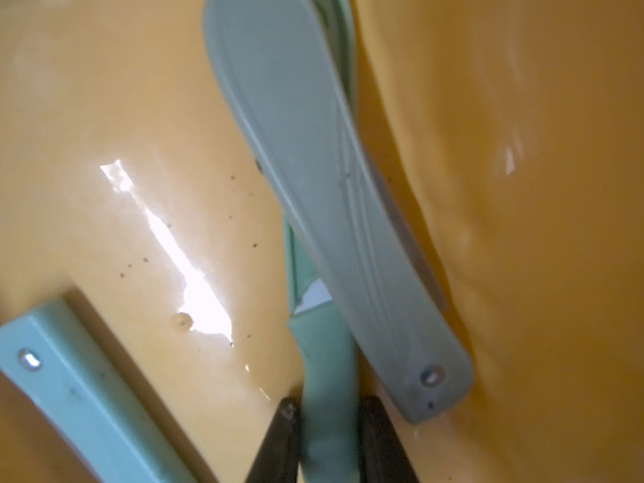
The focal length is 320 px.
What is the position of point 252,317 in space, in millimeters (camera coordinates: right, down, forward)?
(-20, 20, 91)

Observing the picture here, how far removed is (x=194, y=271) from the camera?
0.285ft

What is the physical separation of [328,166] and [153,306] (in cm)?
6.1

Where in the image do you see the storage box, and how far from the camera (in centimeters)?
(37,176), 8.0 centimeters

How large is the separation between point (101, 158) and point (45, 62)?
2.2 centimetres

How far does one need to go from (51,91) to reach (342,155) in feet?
0.232

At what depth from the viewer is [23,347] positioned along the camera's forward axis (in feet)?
0.271

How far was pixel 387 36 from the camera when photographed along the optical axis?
0.074m

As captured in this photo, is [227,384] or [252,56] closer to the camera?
[252,56]

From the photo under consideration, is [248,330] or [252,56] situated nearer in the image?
[252,56]

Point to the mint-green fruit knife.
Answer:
(328,376)

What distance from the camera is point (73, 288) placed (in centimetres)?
8.8

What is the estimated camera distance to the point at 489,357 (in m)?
0.096

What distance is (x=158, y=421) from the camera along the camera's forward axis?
0.325ft

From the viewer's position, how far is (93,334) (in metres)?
0.091

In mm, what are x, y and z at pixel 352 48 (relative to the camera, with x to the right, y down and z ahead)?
(7, -42, 74)

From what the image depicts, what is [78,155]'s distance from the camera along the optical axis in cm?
7.9
